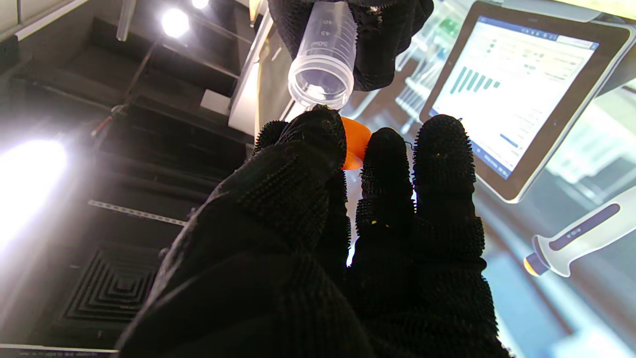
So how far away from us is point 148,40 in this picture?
About 4.191 m

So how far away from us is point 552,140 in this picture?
About 0.525 m

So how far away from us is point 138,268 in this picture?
About 2.102 m

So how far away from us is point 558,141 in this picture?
About 0.516 m

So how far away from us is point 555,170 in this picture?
About 0.508 m

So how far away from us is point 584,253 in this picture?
About 0.447 m

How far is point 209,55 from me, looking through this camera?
About 4.399 m

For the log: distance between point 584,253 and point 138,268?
About 2.530 m

